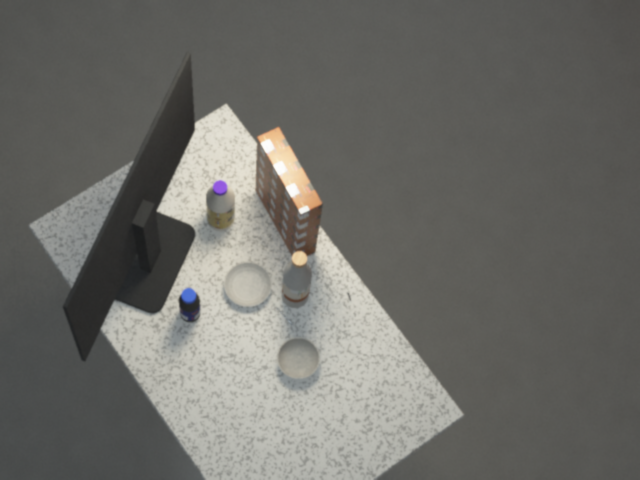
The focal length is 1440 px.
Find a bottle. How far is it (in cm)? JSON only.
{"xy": [296, 281], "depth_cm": 295.8}
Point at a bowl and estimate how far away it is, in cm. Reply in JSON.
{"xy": [298, 357], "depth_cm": 305.8}
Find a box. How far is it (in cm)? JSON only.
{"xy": [287, 193], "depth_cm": 290.5}
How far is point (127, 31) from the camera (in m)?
4.12
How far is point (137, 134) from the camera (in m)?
4.00
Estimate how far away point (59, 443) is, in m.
3.68
